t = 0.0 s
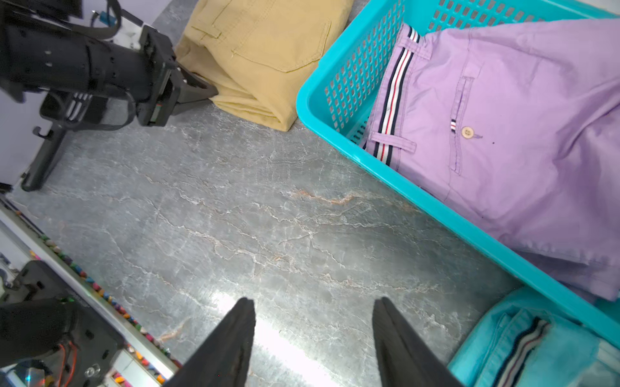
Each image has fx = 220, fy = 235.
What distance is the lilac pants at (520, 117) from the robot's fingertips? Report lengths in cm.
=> approximately 30.8 cm
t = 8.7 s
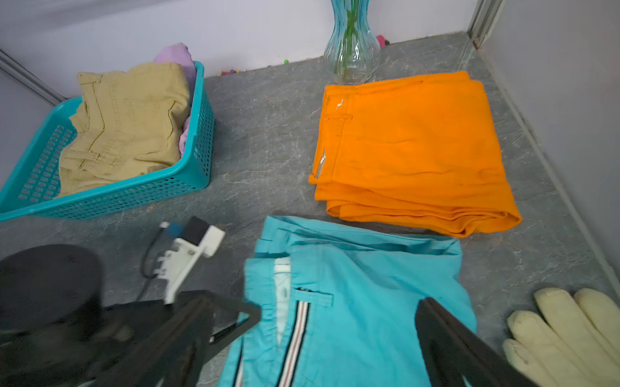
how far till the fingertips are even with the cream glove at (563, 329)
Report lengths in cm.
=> approximately 9.5 cm
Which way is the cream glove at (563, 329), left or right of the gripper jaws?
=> right
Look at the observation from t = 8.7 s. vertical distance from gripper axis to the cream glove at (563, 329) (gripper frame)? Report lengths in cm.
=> down: 15.3 cm
